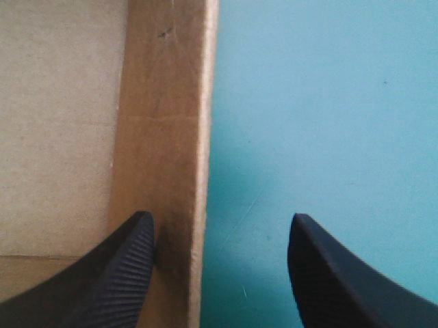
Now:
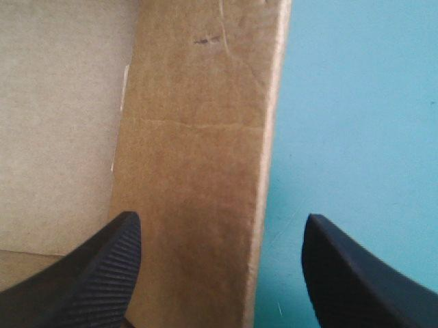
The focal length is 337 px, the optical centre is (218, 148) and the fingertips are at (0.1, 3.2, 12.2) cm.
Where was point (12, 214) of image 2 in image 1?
out of view
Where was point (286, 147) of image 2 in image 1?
[245, 134]
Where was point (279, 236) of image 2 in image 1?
[241, 221]
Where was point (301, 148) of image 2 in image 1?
[259, 134]
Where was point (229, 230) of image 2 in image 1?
[177, 218]
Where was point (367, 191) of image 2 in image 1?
[324, 173]
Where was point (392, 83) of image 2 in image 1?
[344, 64]
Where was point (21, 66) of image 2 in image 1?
out of view
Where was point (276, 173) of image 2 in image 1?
[236, 160]
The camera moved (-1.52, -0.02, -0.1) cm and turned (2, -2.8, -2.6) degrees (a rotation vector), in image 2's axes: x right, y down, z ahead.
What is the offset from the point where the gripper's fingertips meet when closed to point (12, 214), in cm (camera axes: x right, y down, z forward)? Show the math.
Same point in image 1: out of view, so can't triangulate
Depth by eye ≈ 20.0 cm
Right of the camera ≈ -12.0 cm
Down from the camera ≈ 3.9 cm
Offset = (right, down, depth) − fingertips = (-12.0, 3.9, 20.0) − (0.1, 3.2, 12.2) = (-12.1, 0.7, 7.8) cm
Is that point where the fingertips would close? no
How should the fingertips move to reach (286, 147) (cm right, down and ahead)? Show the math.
Same point in image 1: (245, 134)
Lens distortion: small
Corrected for the turn = (245, 134) rotated by (-2, 2.8, 2.6) degrees = (262, 147)
Shift in x = 262 − 286 = -24 px
Pixels from centre = 262 − 218 = 44 px
Depth = (focal length × move right − pixels from centre × move ahead) ÷ shift = (337 × (-1.52) − 44 × (-0.1)) ÷ (-24) = (-512.24 − (-4.4)) ÷ (-24) = -507.84 ÷ (-24) = 21.2 cm
Right of the camera = (x − centre x) × depth ÷ focal length = (286 − 218) × 21.2 ÷ 337 = 4.3 cm
Down from the camera = (y − centre y) × depth ÷ focal length = (147 − 148) × 21.2 ÷ 337 = -0.1 cm
Offset = (right, down, depth) − fingertips = (4.3, -0.1, 21.2) − (0.1, 3.2, 12.2) = (4.2, -3.3, 9.0) cm
Is that point where the fingertips would close? no
